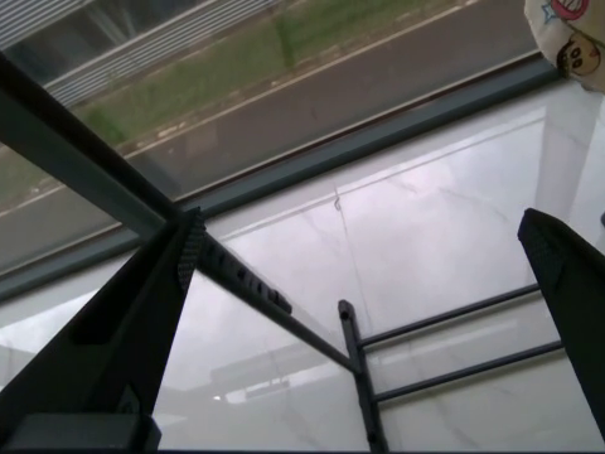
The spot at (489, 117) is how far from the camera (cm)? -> 112.3 cm
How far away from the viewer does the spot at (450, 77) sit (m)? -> 1.137 m
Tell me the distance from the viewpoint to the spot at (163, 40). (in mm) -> 931 mm
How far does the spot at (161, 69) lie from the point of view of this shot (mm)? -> 986 mm
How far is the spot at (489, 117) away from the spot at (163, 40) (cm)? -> 86.3 cm
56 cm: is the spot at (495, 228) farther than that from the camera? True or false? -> True
